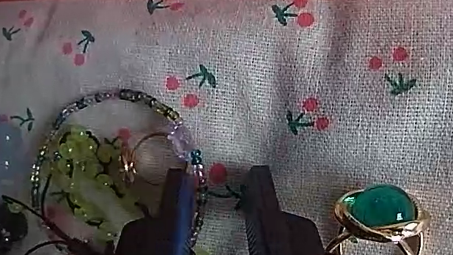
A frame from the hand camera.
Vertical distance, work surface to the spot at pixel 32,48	0.0 inches.
